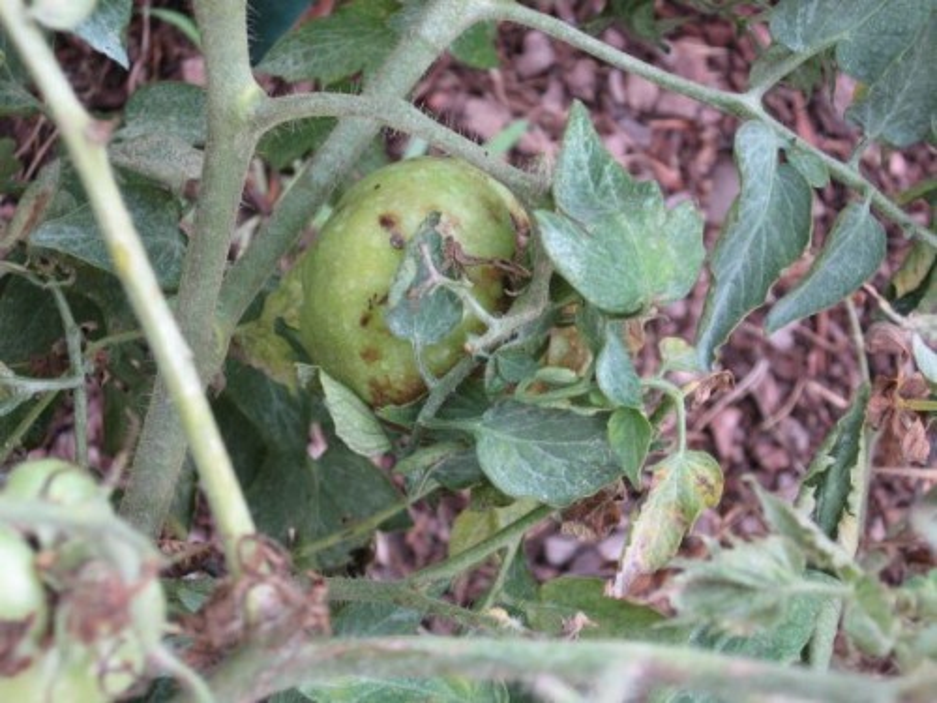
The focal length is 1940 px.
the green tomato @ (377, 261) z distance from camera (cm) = 51.3
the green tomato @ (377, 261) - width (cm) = 6.7
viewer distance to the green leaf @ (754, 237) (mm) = 502
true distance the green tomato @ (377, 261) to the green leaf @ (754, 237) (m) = 0.099
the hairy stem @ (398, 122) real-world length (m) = 0.072
